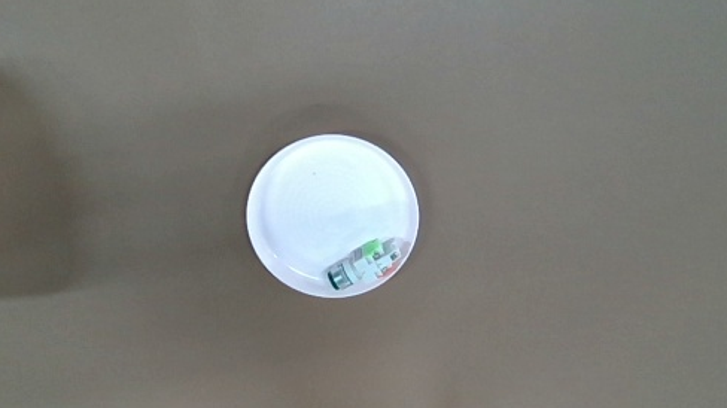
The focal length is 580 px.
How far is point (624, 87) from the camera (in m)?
0.59
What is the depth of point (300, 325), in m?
0.69
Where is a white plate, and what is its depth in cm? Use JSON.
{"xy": [331, 194], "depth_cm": 62.4}
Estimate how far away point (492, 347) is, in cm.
70.1
